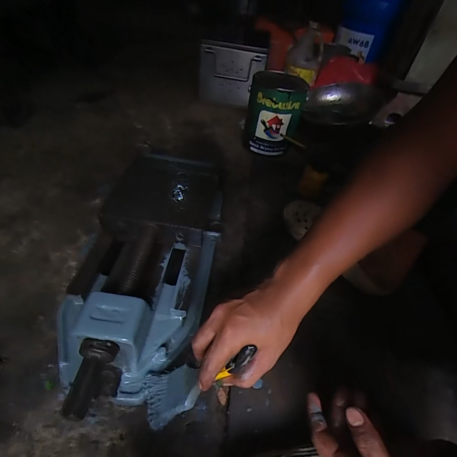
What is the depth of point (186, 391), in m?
0.287
